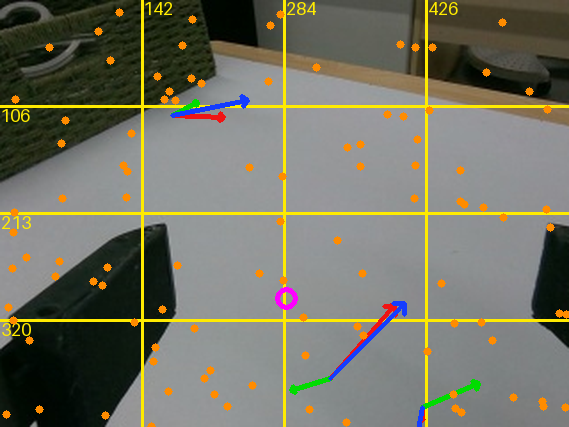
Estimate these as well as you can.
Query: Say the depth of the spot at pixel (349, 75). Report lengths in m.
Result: 0.536
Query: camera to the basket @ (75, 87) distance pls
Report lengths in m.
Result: 0.427
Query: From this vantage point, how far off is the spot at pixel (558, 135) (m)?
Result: 0.353
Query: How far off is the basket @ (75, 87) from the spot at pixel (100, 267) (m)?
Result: 0.424
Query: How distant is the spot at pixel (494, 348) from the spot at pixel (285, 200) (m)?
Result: 0.191
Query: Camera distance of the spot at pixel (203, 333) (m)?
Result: 0.245
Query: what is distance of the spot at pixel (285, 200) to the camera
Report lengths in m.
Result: 0.332
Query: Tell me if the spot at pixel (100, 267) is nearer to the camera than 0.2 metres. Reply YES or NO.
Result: YES
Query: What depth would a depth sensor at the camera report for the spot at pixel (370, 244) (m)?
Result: 0.281
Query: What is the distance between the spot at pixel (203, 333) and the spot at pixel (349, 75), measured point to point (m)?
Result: 0.421
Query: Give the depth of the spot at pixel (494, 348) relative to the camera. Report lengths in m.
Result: 0.210
